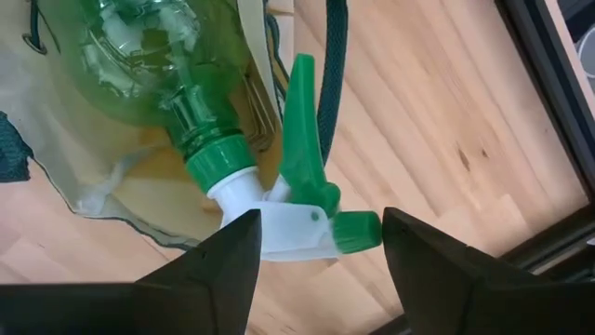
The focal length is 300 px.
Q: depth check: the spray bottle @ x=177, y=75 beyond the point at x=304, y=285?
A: No
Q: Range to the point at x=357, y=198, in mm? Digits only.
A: 303
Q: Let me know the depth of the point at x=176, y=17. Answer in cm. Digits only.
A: 12.4
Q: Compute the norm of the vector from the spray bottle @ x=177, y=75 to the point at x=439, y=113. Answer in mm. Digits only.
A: 234
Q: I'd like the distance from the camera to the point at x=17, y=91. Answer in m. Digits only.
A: 0.123
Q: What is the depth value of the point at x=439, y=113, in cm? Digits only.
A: 27.5
